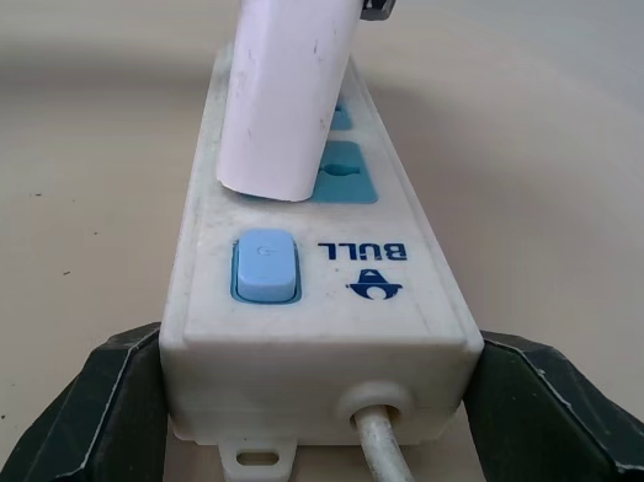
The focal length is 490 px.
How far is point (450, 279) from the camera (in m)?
0.09
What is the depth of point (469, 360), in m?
0.08
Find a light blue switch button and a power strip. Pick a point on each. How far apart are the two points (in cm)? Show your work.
Light blue switch button: at (262, 269), depth ≈ 8.4 cm
Power strip: at (318, 315), depth ≈ 8.2 cm
Gap in the image plane ≈ 1.2 cm
Depth gap = 8.4 - 8.2 = 0.2 cm
Total distance = √(gap in the image plane² + depth gap²) = √(1.2² + 0.2²) = 1.2 cm
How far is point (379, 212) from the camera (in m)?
0.10
